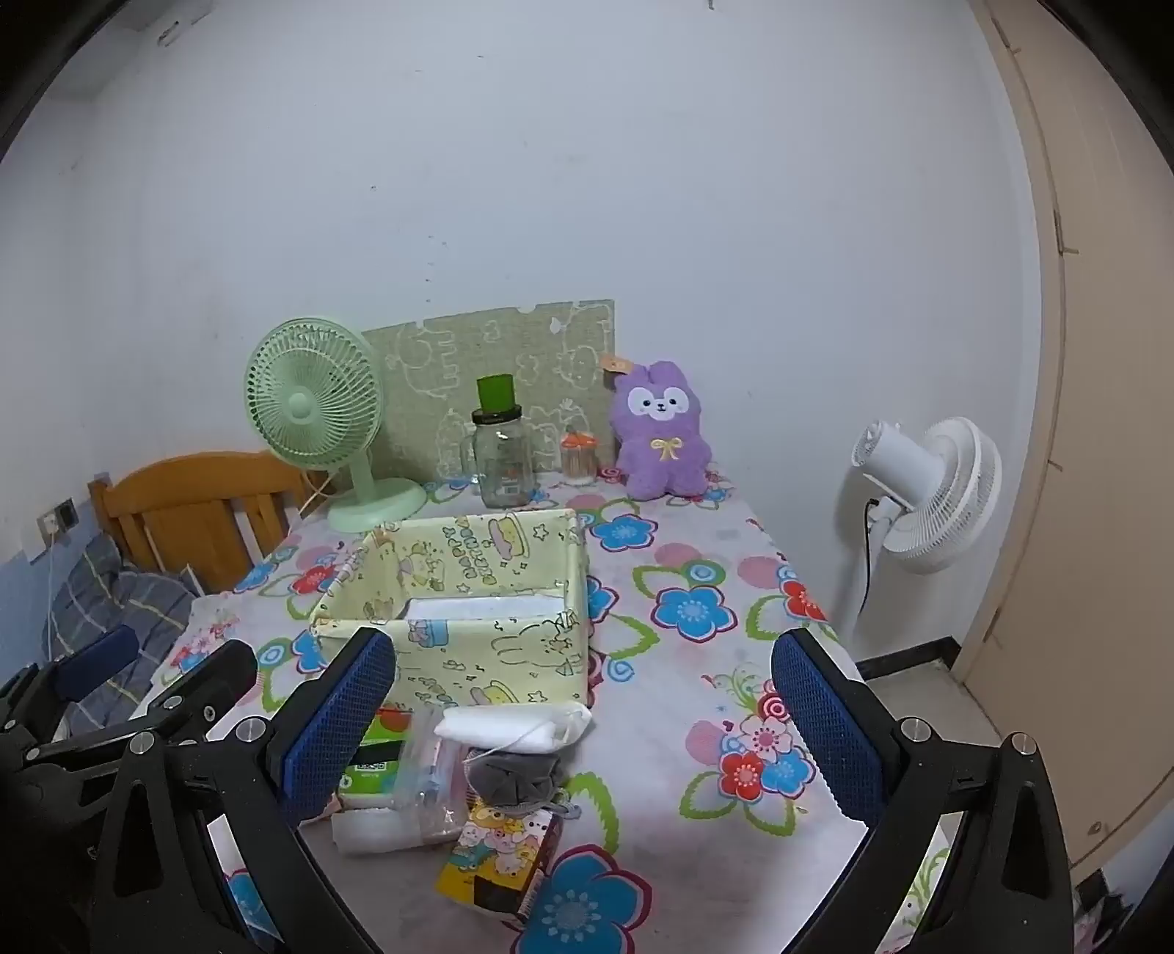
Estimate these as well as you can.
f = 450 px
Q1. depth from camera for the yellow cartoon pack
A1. about 19.1 cm

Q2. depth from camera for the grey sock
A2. about 21.8 cm

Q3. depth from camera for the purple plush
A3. about 63.5 cm

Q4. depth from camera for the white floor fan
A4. about 58.7 cm

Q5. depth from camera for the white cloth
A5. about 22.7 cm

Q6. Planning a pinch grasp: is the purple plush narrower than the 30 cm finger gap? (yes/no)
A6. yes

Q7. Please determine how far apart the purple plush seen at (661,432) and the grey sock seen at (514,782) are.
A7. about 51.3 cm

